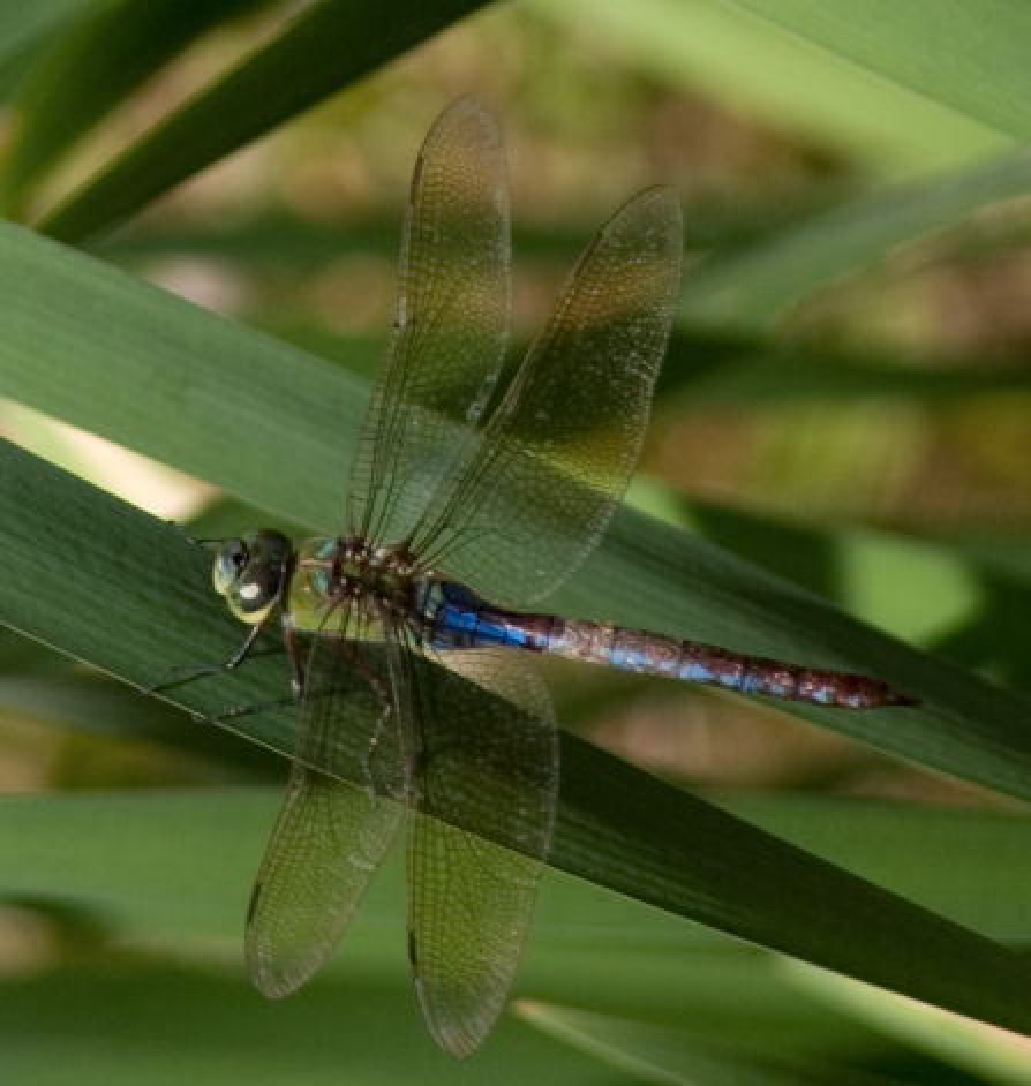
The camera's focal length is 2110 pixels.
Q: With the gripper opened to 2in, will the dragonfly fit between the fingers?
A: nope
